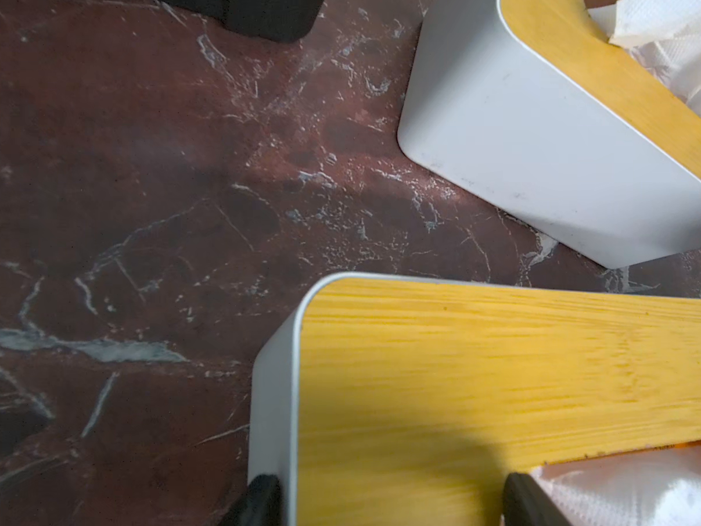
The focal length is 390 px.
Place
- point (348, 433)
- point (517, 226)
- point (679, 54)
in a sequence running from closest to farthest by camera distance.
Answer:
1. point (348, 433)
2. point (679, 54)
3. point (517, 226)

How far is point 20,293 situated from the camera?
0.153m

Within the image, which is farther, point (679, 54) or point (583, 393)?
point (679, 54)

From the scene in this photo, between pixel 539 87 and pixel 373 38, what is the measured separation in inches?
5.02

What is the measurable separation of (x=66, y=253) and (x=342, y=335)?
0.128 m

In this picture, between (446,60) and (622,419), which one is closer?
(622,419)

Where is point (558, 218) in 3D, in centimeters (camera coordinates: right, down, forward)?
(13.7, -2.7, 24.4)

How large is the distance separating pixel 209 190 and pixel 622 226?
0.790ft

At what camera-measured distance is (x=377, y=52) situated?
25.1 cm

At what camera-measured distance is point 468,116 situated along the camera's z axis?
192mm

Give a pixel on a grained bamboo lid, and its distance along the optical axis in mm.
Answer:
[528, 356], 104 mm

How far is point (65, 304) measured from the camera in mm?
156

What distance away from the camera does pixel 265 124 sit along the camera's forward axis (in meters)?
0.207

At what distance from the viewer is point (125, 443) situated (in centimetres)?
15.1

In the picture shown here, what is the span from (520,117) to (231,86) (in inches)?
5.67

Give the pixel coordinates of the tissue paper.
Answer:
(666, 519)

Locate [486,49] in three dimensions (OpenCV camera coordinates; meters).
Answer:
(0.058, -0.085, 0.161)

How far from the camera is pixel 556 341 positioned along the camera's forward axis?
108 mm

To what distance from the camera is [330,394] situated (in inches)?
3.41
